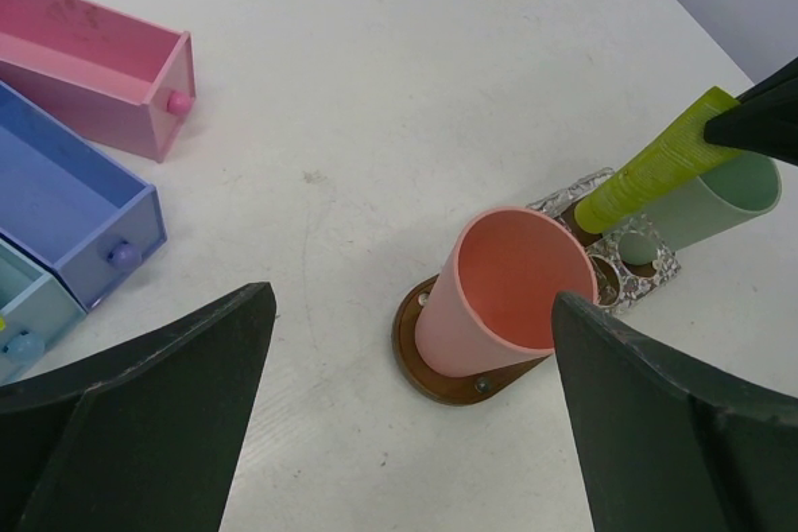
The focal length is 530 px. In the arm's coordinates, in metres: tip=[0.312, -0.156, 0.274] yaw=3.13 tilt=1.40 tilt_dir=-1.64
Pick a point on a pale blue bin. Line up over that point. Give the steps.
Pale blue bin: at (37, 310)
Where the gripper would land: (313, 435)
Error right in the picture ≈ -0.169 m
Error up in the picture ≈ 0.049 m
Picture right, in the arm's axes = (cos(yaw), sin(yaw)) = (cos(3.13), sin(3.13)) = (-1.000, 0.012)
Picture up, in the arm's axes = (-sin(yaw), cos(yaw)) = (-0.012, -1.000)
Move = error right · picture right + error up · picture up = -0.169 · (-1.000, 0.012) + 0.049 · (-0.012, -1.000) = (0.168, -0.051) m
Goal = tip + move = (0.312, -0.156) + (0.168, -0.051) = (0.480, -0.207) m
Length of the move = √(0.168² + (-0.051)²) = 0.176 m
Lined up already (within 0.02 m)? 0.176 ≥ 0.02, so no
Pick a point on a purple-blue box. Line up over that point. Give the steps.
Purple-blue box: at (76, 212)
Where the gripper would land: (313, 435)
Error right in the picture ≈ -0.189 m
Error up in the picture ≈ 0.141 m
Picture right, in the arm's axes = (cos(yaw), sin(yaw)) = (cos(3.13), sin(3.13)) = (-1.000, 0.012)
Picture up, in the arm's axes = (-sin(yaw), cos(yaw)) = (-0.012, -1.000)
Move = error right · picture right + error up · picture up = -0.189 · (-1.000, 0.012) + 0.141 · (-0.012, -1.000) = (0.187, -0.143) m
Goal = tip + move = (0.312, -0.156) + (0.187, -0.143) = (0.499, -0.299) m
Length of the move = √(0.187² + (-0.143)²) = 0.235 m
Lined up already (within 0.02 m)? 0.235 ≥ 0.02, so no
